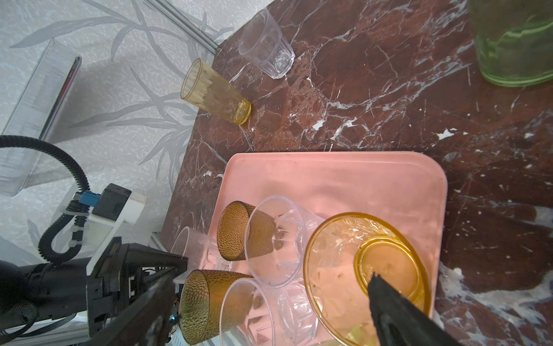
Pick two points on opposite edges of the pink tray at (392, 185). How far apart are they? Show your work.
Actual span ~ 38.2 cm
Edge pixels: (227, 165), (441, 237)
Apparent span = sqrt((441 - 227)**2 + (237 - 165)**2) = 226 px
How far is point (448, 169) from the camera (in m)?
0.189
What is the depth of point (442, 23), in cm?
22.6
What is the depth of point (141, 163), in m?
0.695
